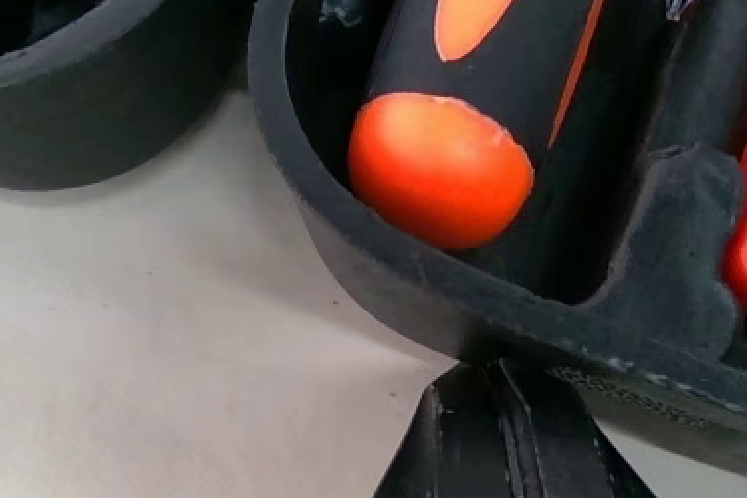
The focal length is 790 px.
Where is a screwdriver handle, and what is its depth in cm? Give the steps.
Position in the image: (496, 16)
Endpoints: (395, 9), (578, 75)
Apparent span = sqrt((578 - 395)^2 + (75 - 9)^2) = 195 px
Real span ≈ 2.3 cm
Distance from the camera = focal length * real span / apparent span = 790 * 2.3 / 195 = 9.3 cm
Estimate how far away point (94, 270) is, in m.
0.105
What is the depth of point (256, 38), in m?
0.082
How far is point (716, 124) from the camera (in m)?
0.099
